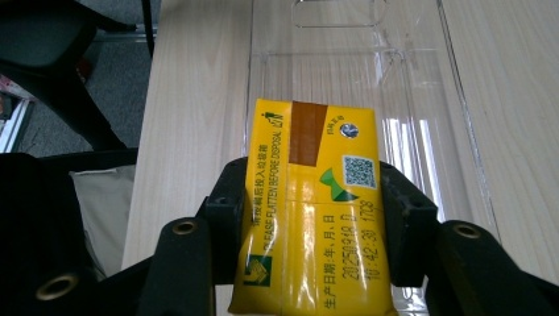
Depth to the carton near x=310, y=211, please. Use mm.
Roughly 79 mm
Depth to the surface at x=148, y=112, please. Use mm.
Roughly 295 mm
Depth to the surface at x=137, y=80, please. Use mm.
Roughly 1089 mm
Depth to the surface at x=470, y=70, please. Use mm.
Roughly 302 mm
